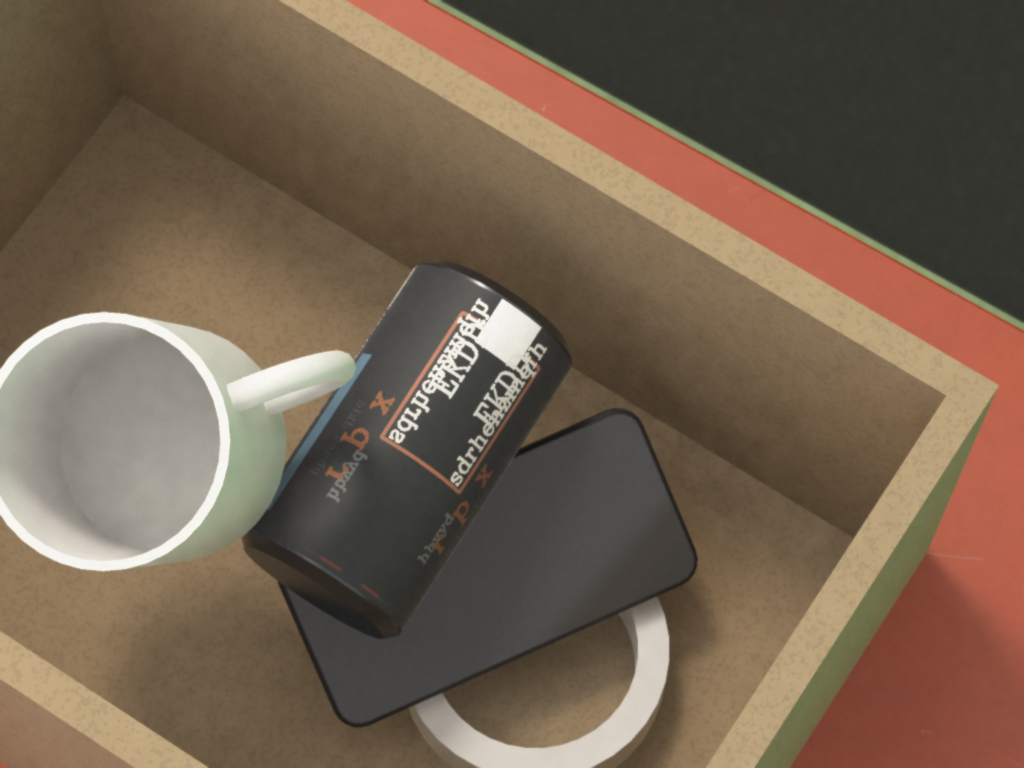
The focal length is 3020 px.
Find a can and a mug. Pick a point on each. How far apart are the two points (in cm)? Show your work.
Can: at (409, 447), depth ≈ 103.0 cm
Mug: at (144, 439), depth ≈ 103.9 cm
Offset across the image ≈ 9.1 cm
Depth offset = 103.9 - 103.0 = 0.9 cm
Distance = √(offset across the image² + depth offset²) = √(9.1² + 0.9²) = 9.1 cm
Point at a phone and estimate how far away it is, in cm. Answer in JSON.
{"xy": [519, 571], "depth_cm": 109.4}
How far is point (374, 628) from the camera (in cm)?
104.1
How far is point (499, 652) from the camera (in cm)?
109.4
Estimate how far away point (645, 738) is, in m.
1.12
